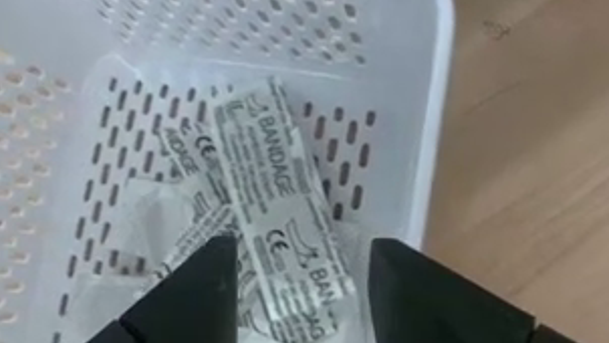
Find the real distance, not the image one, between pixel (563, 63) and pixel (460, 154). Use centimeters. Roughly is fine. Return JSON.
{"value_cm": 4}

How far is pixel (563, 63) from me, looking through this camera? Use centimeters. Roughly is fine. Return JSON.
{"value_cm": 22}

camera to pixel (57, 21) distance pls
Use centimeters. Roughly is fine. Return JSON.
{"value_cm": 21}

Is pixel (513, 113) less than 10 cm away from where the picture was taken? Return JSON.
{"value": false}

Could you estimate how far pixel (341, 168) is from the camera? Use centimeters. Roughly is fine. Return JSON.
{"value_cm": 22}

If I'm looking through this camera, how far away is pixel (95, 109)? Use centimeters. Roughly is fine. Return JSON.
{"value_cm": 25}

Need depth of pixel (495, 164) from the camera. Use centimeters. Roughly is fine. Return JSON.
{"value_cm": 22}

